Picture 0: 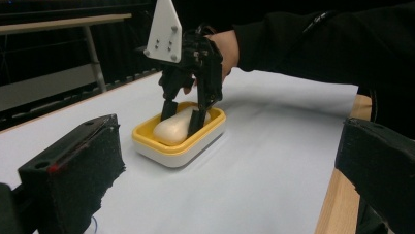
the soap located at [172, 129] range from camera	30.9 centimeters
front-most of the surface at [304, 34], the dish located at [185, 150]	the dish located at [185, 150]
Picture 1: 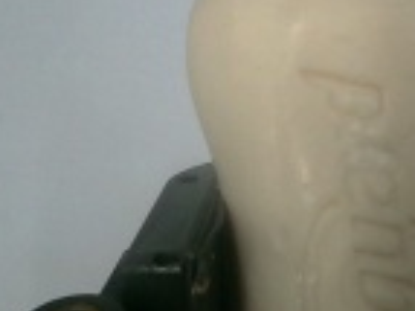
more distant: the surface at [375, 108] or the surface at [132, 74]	the surface at [132, 74]
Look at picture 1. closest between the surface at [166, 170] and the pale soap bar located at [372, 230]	the pale soap bar located at [372, 230]
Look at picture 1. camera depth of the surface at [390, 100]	6.5 centimeters
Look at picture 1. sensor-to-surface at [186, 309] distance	7.0 centimeters
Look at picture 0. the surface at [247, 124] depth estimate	39.3 centimeters
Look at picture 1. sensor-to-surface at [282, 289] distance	7.1 centimeters
